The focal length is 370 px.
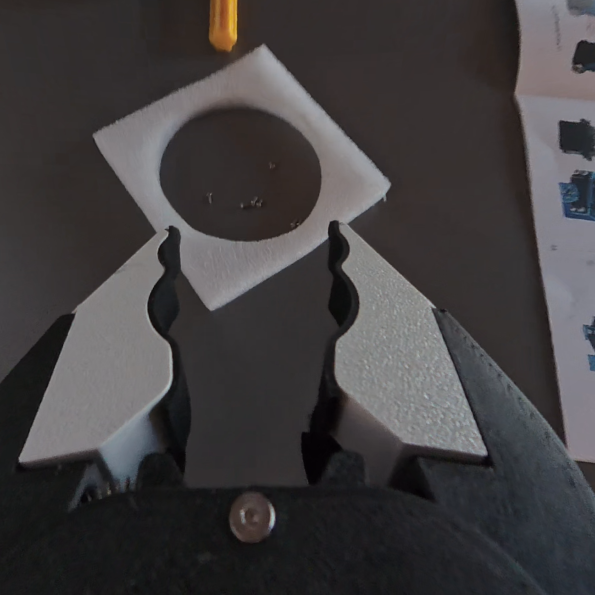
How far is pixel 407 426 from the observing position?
71mm

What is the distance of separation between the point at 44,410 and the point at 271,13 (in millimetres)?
275

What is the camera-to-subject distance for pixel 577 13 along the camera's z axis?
0.809ft

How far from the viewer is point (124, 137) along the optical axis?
19.2 centimetres

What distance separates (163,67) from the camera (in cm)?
21.3

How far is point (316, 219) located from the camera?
198 mm

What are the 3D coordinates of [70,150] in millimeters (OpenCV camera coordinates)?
(-132, -86, 192)

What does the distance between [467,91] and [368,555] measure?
10.50 inches

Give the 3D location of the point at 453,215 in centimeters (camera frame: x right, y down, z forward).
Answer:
(8.5, -4.8, 21.4)

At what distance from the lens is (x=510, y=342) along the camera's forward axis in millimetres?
202

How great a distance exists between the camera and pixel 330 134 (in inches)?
8.21

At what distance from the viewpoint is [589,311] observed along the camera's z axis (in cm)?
21.1

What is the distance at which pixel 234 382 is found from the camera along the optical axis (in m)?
0.18

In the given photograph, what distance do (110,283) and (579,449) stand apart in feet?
0.71

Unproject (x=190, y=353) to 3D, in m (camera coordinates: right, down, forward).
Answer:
(-0.054, 0.026, 0.178)
